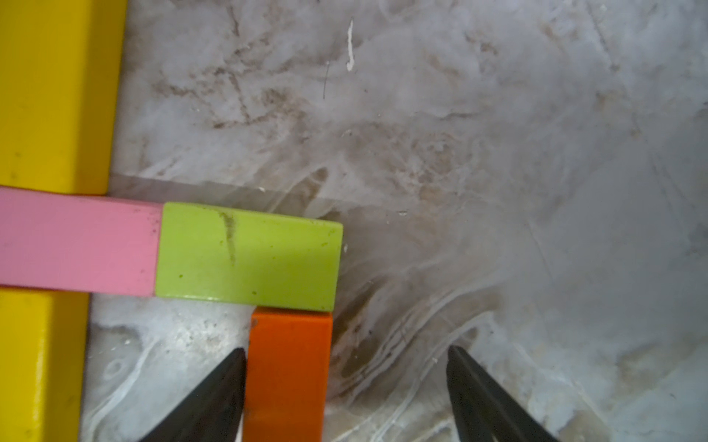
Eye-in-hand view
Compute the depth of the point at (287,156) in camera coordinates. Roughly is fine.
0.10 m

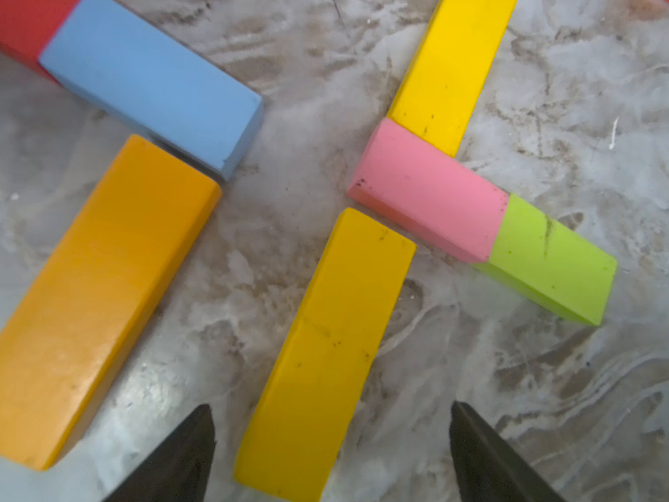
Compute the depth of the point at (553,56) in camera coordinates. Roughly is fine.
0.15 m

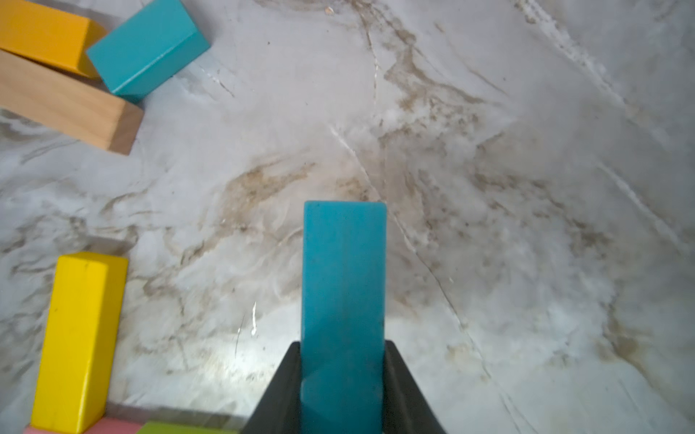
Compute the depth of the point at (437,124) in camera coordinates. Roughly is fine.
0.15 m

